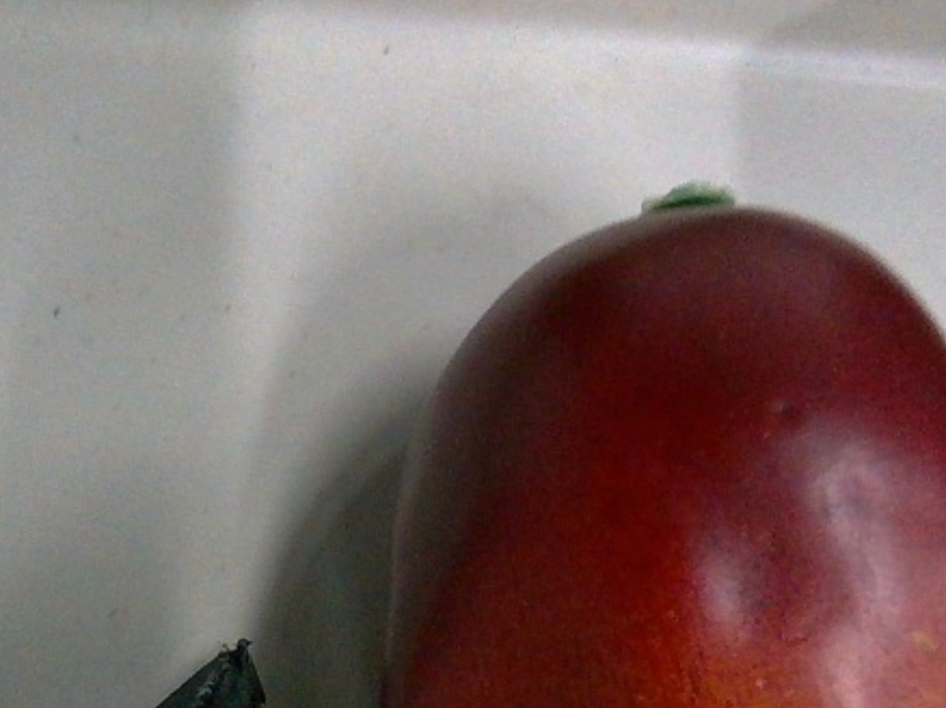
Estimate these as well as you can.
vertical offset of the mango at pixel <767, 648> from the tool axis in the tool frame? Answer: Just 2.8 centimetres up.
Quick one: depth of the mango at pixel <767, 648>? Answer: 6.2 centimetres, roughly.
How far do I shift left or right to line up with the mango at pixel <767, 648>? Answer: Around 0.8 centimetres right.
